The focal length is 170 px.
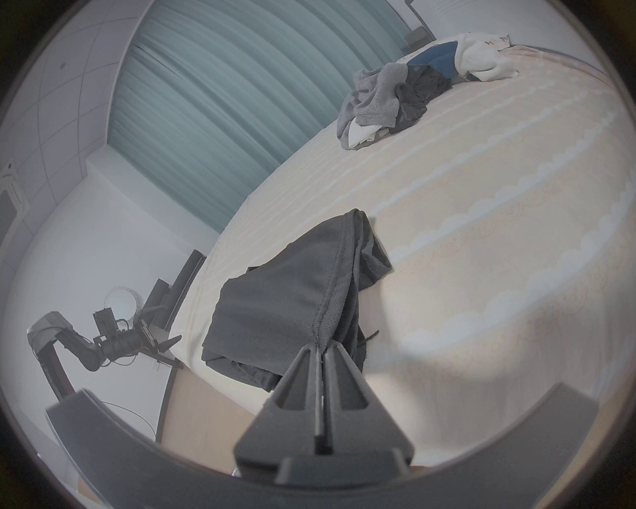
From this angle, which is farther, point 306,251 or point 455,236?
point 306,251

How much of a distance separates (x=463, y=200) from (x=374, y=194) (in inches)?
4.45

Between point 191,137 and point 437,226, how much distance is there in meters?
2.336

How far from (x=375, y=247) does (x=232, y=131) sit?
6.406 feet

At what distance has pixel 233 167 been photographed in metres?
1.689

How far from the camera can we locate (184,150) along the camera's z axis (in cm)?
151.1

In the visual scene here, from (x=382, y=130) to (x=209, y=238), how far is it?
9.157ft

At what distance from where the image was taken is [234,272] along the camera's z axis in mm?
439

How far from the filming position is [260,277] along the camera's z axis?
23.3 cm

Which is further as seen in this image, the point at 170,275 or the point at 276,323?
the point at 170,275

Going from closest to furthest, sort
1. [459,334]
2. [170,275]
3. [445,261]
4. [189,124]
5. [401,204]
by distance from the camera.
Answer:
[459,334], [445,261], [401,204], [189,124], [170,275]

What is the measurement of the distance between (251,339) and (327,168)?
1.329 ft

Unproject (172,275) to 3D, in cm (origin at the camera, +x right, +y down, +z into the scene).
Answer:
(-217.9, 31.0, 210.6)

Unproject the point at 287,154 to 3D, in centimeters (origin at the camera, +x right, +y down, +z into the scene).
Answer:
(-30.1, -99.1, 155.2)

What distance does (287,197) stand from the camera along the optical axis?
501 millimetres

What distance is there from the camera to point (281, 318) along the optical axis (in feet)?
0.508

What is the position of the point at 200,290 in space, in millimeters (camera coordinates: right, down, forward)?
(-507, 152, 650)

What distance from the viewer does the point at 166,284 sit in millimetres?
1792

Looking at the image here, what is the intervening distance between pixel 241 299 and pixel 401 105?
0.439m

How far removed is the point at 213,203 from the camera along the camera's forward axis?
2106 millimetres

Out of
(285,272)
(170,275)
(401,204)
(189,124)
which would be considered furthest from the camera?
(170,275)

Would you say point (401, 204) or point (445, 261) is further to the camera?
point (401, 204)

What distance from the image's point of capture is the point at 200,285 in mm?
715
